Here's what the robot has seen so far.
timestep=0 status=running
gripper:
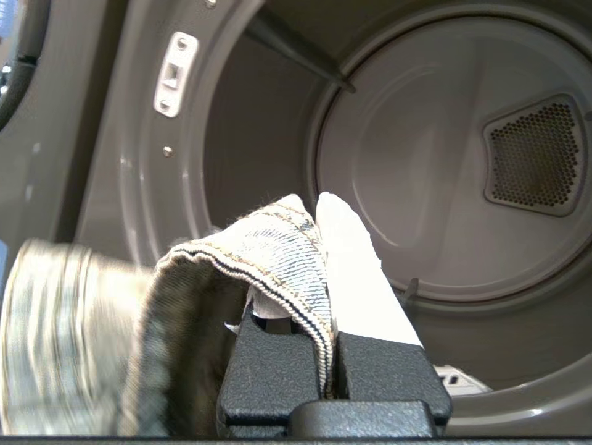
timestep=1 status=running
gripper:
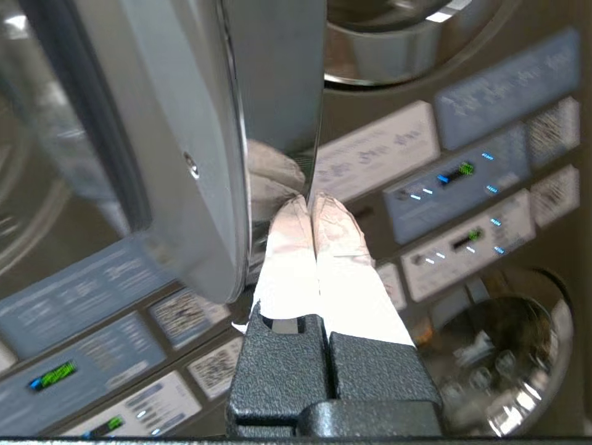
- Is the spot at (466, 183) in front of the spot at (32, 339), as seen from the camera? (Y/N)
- N.
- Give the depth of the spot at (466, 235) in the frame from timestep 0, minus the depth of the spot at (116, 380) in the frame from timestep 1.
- 295 mm.
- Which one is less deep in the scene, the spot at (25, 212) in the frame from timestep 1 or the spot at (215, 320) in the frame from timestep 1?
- The spot at (25, 212) in the frame from timestep 1.
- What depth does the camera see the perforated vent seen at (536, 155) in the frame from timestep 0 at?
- 813 mm.
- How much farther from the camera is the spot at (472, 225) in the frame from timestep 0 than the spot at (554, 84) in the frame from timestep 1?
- 186 mm.
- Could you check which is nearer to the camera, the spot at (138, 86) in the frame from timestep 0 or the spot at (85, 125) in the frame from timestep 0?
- The spot at (138, 86) in the frame from timestep 0.
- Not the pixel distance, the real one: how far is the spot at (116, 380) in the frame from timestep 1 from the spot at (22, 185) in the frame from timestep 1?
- 325 mm.
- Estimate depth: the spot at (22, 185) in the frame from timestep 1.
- 484 mm.
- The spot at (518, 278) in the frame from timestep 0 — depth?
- 861 mm.
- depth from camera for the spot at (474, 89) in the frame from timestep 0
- 838 mm.
